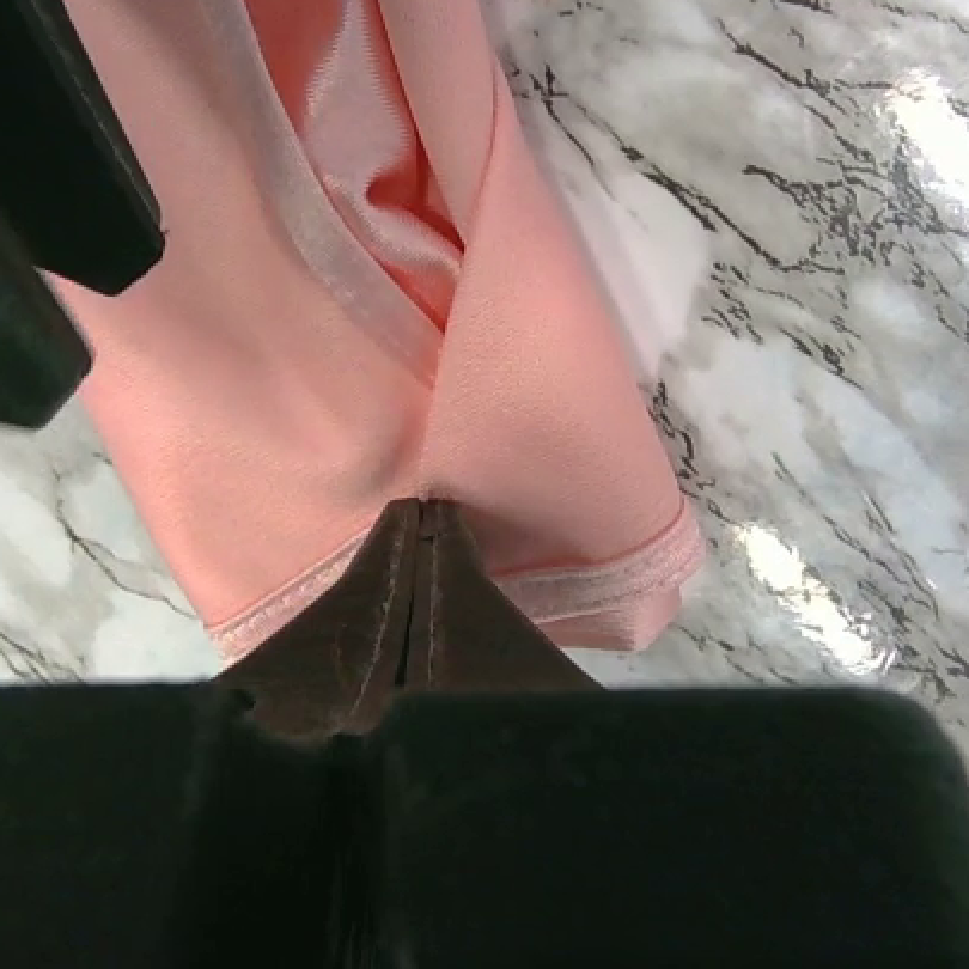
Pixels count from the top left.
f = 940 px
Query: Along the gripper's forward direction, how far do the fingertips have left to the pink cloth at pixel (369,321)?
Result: 0.018 m
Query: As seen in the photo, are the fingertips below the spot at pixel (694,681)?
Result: no
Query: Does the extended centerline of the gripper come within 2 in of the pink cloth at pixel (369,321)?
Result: yes
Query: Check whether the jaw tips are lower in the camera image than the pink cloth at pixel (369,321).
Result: yes
